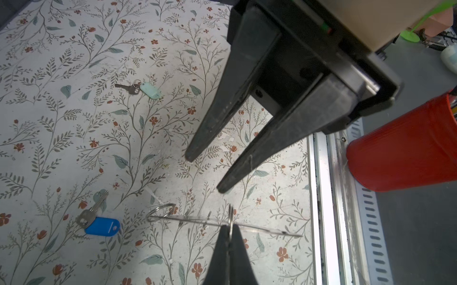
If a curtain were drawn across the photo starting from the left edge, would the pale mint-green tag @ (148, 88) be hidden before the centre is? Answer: yes
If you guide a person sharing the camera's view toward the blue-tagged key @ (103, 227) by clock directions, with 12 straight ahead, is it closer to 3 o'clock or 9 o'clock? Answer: 9 o'clock
